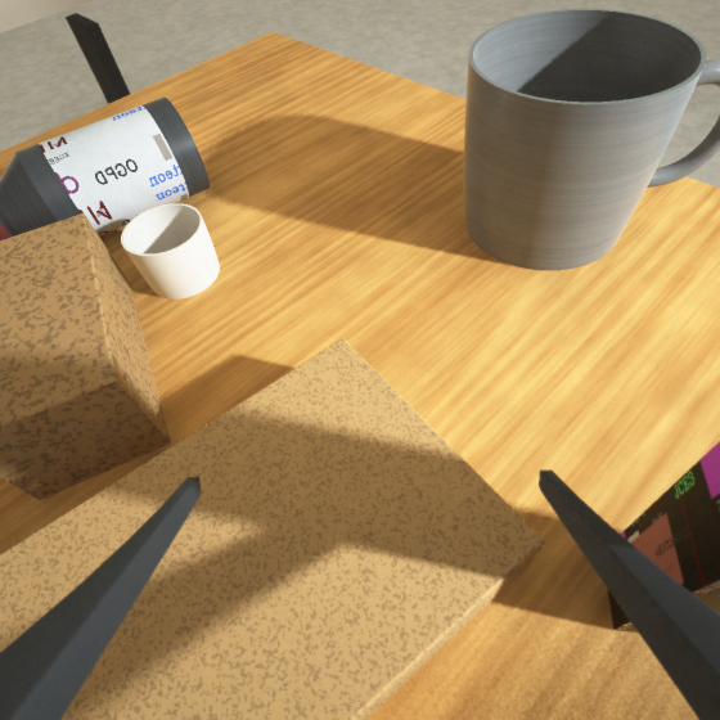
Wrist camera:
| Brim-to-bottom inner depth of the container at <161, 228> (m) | 0.030 |
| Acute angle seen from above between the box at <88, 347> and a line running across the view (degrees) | 65 |
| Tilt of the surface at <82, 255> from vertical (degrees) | 89 |
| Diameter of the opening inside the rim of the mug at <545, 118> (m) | 0.095 |
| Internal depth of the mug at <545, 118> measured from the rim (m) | 0.083 |
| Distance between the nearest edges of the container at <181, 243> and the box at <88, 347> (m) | 0.010 |
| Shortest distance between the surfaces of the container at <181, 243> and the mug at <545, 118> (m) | 0.144 |
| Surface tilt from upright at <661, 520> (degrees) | 0 |
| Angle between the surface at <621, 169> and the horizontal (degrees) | 87 |
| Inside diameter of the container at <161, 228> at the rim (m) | 0.042 |
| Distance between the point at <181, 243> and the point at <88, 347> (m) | 0.125 |
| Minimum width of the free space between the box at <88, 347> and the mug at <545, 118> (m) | 0.186 |
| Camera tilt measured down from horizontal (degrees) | 53 |
